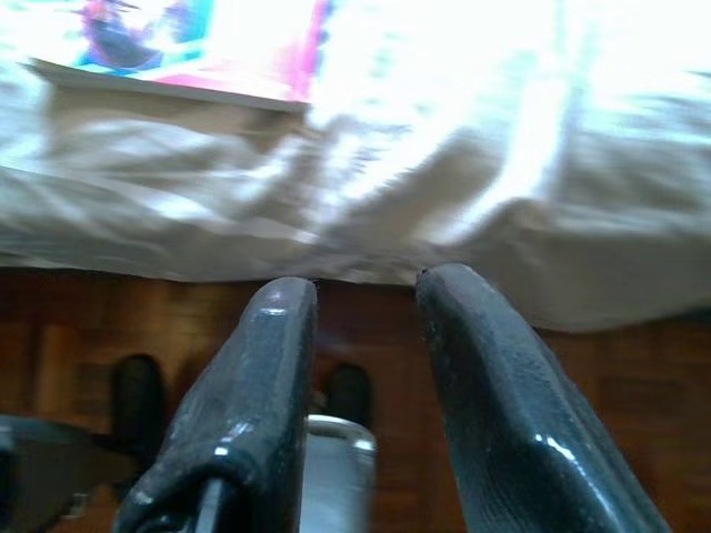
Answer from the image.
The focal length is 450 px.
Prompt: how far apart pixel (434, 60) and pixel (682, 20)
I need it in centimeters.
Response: 14.7 cm

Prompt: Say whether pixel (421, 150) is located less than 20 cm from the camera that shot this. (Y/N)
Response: N

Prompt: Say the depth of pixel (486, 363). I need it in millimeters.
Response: 64 mm

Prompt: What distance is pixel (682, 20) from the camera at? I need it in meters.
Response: 0.258 m

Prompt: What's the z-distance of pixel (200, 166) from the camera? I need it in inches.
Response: 10.8 in

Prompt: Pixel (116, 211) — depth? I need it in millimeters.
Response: 297 mm

